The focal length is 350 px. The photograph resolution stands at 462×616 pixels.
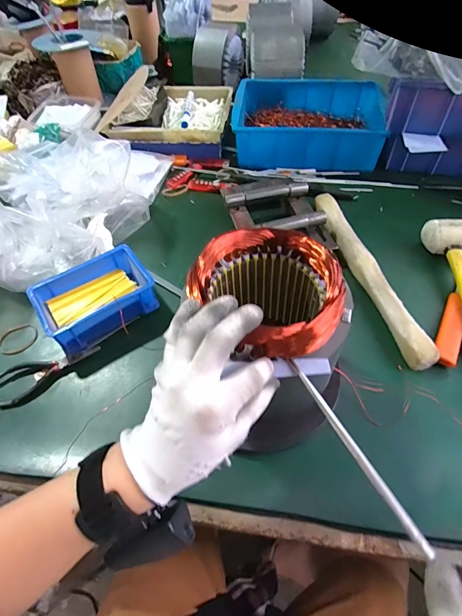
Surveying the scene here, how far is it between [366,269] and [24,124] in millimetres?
832

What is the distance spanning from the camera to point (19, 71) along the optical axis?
858 mm

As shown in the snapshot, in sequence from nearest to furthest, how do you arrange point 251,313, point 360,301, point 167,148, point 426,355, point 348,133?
point 251,313
point 426,355
point 360,301
point 348,133
point 167,148

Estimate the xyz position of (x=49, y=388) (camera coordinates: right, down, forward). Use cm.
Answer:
(-22.8, 10.1, 44.4)

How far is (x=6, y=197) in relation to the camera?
64.2 cm

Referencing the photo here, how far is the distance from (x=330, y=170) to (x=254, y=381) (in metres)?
0.59

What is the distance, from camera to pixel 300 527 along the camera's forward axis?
1.141ft

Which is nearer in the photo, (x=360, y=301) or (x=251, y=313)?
(x=251, y=313)

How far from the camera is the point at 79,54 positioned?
2.818ft

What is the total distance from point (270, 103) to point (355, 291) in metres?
0.53

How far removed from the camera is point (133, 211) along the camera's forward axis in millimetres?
616

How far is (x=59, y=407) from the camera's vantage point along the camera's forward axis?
430 millimetres

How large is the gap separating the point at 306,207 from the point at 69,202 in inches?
15.91

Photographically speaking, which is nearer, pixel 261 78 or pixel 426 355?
pixel 426 355

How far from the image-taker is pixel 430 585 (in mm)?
185

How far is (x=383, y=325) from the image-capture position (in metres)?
0.48

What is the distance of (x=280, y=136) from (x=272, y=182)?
0.344 feet

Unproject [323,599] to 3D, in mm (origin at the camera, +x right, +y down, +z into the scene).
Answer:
(127, 401, 483)

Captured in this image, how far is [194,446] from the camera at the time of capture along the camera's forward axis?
0.24 m

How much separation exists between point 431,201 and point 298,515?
58.3 cm

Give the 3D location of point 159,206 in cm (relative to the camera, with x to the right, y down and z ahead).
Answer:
(-13.3, -19.0, 65.8)

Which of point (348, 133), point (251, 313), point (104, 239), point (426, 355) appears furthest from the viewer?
point (348, 133)

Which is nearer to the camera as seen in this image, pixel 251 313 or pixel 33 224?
pixel 251 313
